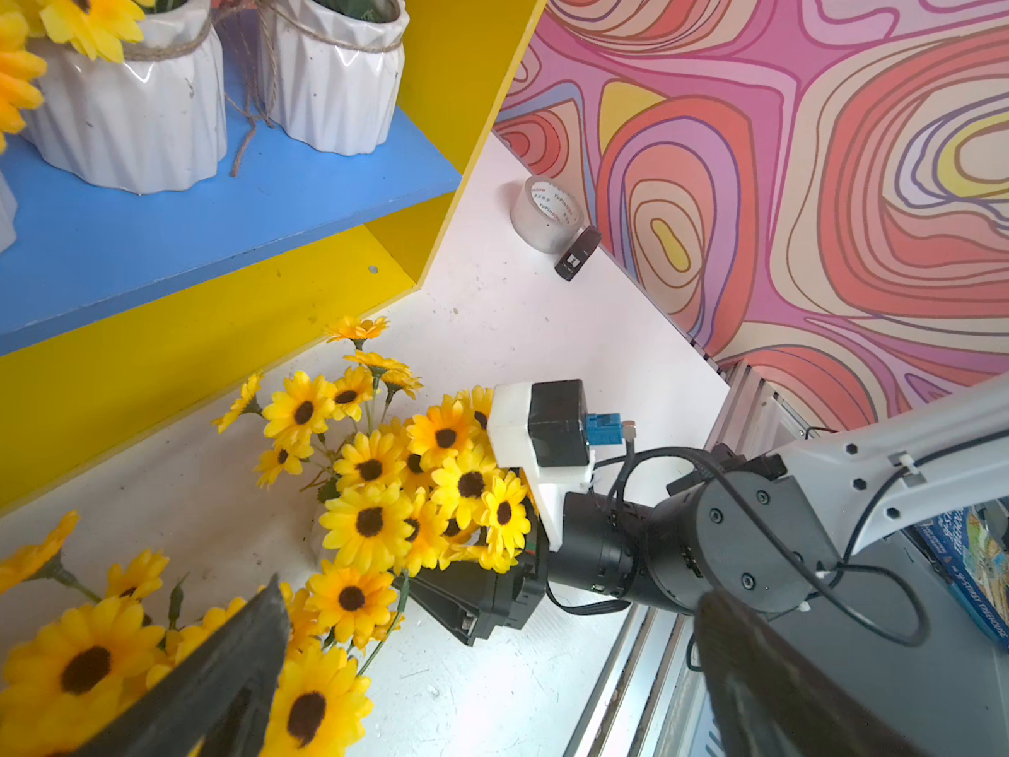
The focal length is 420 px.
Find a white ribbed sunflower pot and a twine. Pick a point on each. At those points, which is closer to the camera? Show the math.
White ribbed sunflower pot: at (329, 56), depth ≈ 24.9 cm
Twine: at (152, 56), depth ≈ 18.2 cm
Compare the depths: 18.2 < 24.9
Answer: twine
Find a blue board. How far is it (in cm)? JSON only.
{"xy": [110, 248], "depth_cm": 20.3}
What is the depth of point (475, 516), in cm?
20.3
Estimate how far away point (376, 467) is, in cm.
21.5
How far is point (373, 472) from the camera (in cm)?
21.3
